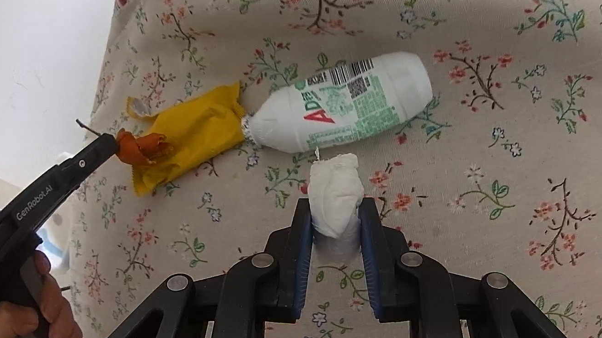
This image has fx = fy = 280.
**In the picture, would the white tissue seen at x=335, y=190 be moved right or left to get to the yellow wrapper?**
left

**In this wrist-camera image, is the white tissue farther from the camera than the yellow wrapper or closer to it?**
closer

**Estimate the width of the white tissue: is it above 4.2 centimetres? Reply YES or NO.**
NO

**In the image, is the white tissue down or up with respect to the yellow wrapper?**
down

